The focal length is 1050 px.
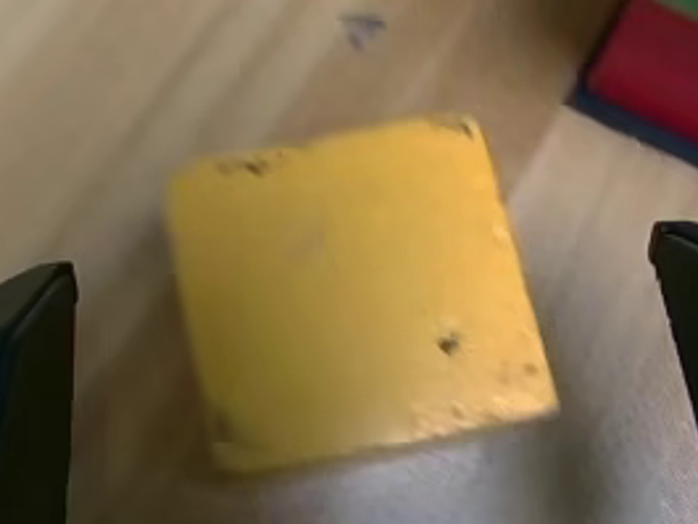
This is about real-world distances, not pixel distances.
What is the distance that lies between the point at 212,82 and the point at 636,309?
0.252 feet

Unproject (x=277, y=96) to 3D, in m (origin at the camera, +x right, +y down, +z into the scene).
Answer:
(-0.012, -0.028, 0.173)

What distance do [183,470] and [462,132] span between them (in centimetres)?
6.4

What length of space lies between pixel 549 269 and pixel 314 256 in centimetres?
5.3

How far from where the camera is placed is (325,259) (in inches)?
4.98

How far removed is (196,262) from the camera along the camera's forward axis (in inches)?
4.93

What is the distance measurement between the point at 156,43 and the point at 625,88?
0.077 metres

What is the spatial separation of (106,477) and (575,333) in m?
0.074

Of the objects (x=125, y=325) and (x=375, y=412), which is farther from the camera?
(x=125, y=325)

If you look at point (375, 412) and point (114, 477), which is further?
point (114, 477)

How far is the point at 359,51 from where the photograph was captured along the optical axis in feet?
0.578

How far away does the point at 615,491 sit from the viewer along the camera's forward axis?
159 mm

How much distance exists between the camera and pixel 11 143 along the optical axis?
6.55 inches

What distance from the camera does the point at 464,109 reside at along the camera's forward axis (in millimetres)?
174

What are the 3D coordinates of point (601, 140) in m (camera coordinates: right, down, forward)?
(0.041, -0.020, 0.174)

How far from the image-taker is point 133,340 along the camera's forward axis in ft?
0.520

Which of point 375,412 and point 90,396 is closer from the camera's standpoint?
point 375,412

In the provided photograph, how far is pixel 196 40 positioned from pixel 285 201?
0.191 ft

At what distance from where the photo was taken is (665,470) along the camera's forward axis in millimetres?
160

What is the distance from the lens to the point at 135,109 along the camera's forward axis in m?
0.170

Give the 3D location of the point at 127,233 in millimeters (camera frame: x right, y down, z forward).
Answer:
(-35, -5, 164)
